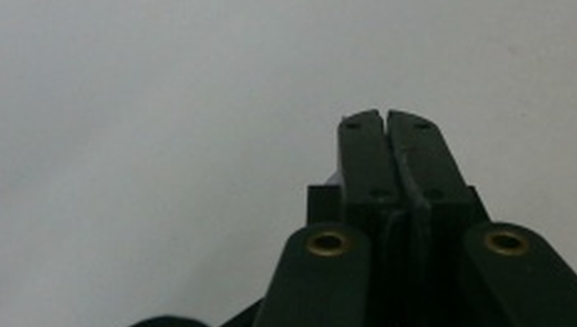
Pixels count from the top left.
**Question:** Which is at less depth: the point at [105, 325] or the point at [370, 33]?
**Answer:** The point at [105, 325].

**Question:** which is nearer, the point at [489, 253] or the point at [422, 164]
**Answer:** The point at [489, 253].

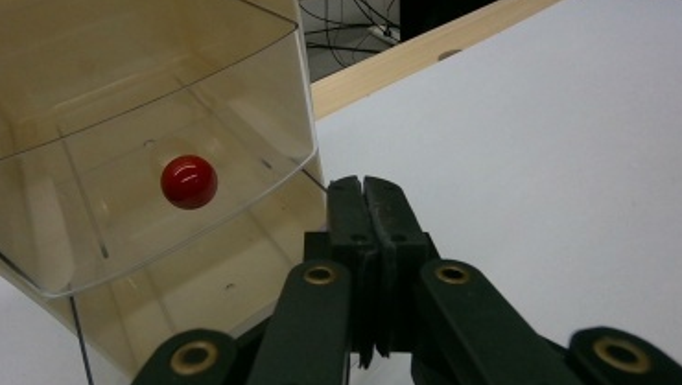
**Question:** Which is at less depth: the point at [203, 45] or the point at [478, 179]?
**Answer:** The point at [203, 45].

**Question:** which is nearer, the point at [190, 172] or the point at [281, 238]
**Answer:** The point at [190, 172].

